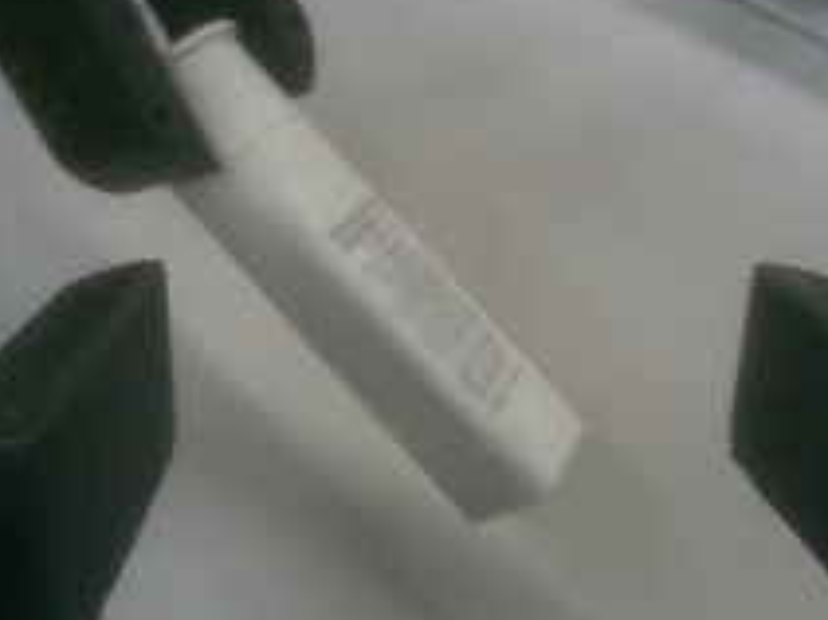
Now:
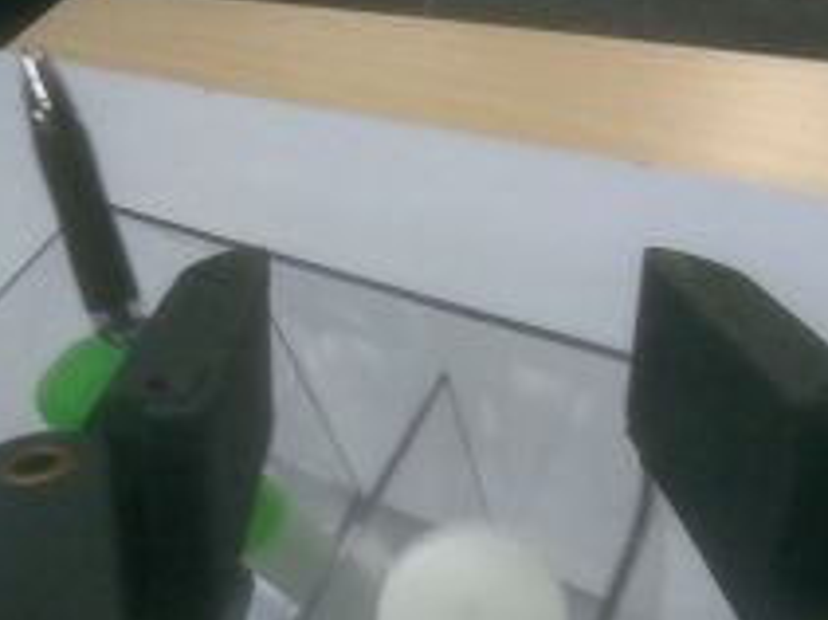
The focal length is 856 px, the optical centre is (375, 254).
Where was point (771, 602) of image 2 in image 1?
on the gripper
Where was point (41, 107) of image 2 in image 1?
out of view
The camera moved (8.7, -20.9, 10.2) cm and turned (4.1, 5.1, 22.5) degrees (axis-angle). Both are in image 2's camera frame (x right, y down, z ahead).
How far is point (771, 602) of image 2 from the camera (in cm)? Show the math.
Match in image 1: it moves with the camera, so can't triangulate
Estimated depth ≈ 7.1 cm
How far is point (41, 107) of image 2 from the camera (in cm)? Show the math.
Match in image 1: out of view, so can't triangulate
Estimated depth ≈ 16.6 cm
